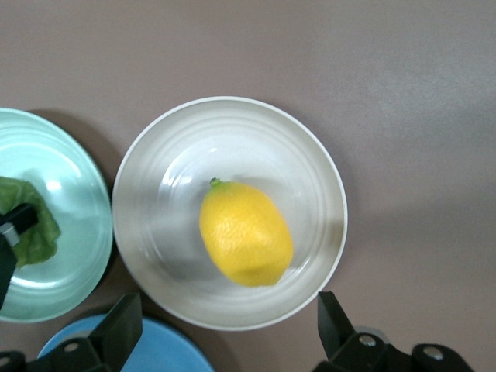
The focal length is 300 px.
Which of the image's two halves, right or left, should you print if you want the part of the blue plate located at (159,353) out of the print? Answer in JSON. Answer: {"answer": "right"}
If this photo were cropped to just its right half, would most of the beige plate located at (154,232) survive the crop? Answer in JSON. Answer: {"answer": "no"}
